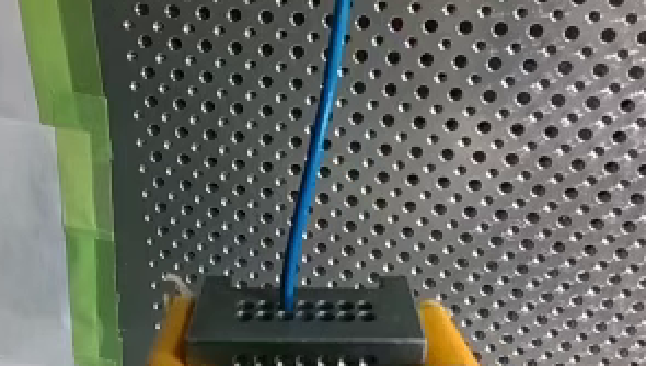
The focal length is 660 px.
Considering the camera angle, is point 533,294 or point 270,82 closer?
point 270,82

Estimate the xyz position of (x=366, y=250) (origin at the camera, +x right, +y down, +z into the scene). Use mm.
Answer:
(31, 49, 472)

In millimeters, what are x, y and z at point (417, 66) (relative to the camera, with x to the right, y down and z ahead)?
(58, -71, 414)

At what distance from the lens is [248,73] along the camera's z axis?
430mm

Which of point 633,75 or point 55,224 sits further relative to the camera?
point 55,224

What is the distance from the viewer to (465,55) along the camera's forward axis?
407 mm

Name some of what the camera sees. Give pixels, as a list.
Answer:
- connector [305,323]

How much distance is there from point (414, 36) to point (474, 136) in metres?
0.075

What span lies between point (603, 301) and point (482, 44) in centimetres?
20.0

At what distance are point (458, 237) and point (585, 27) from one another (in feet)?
0.503

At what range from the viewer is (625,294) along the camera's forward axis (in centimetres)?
45.9

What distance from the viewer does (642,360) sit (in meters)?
0.478

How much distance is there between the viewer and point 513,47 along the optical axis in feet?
1.331

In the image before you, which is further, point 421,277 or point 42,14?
point 421,277

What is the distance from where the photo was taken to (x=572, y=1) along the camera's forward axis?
0.390 metres

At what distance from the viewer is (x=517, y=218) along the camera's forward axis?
1.462 ft

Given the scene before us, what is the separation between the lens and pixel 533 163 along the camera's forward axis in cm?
42.9

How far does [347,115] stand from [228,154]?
88 mm
